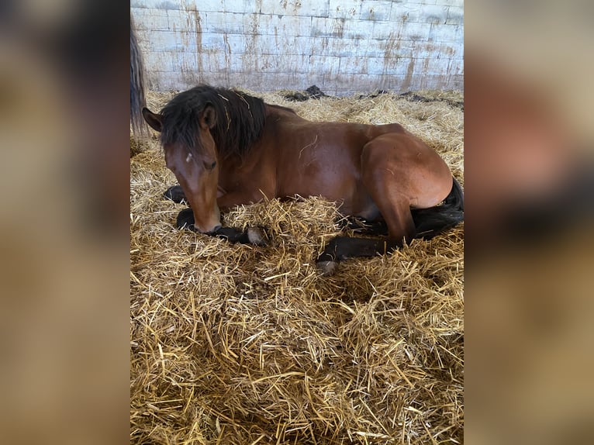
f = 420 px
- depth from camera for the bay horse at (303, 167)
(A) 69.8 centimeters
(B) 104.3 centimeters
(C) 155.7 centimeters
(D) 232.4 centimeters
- D
